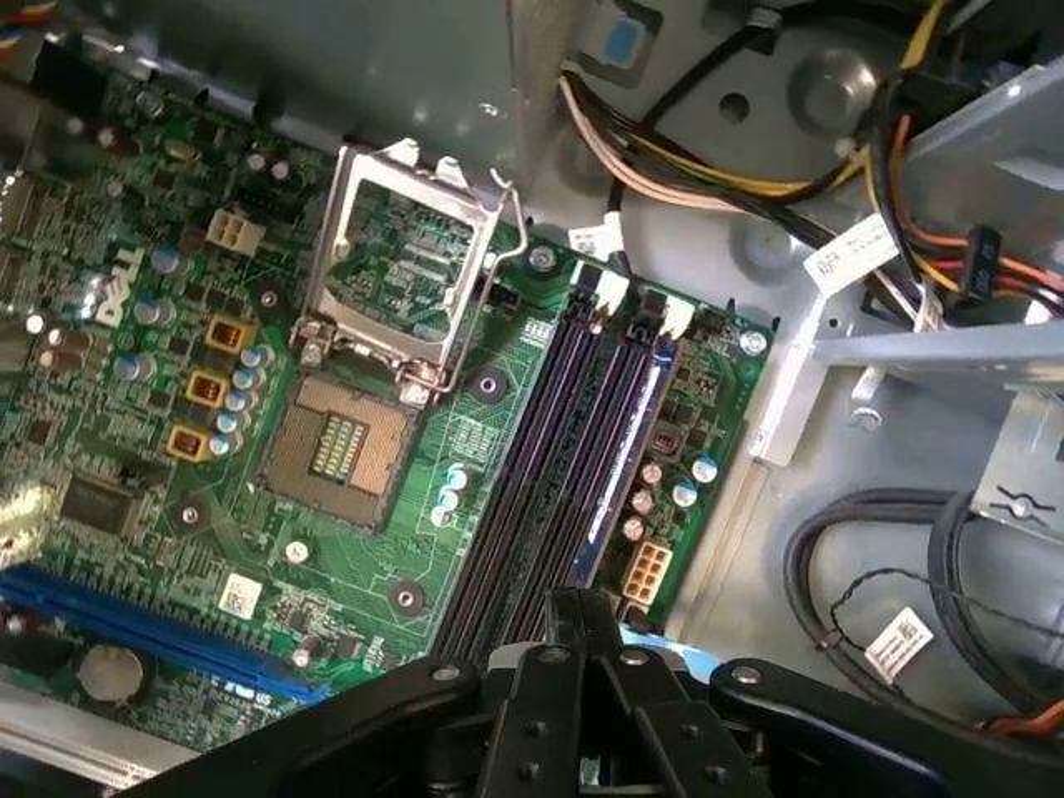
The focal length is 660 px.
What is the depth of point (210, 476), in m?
0.213
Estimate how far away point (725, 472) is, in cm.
22.4
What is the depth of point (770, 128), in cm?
21.7
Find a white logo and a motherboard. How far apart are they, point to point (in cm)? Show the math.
White logo: pixel (127, 261), depth ≈ 20.9 cm
Motherboard: pixel (326, 414), depth ≈ 20.9 cm
Gap across the image ≈ 8.1 cm
Depth gap = 20.9 - 20.9 = 0.0 cm
Total distance = sqrt(gap across the image^2 + depth gap^2) = sqrt(8.1^2 + 0.0^2) = 8.1 cm
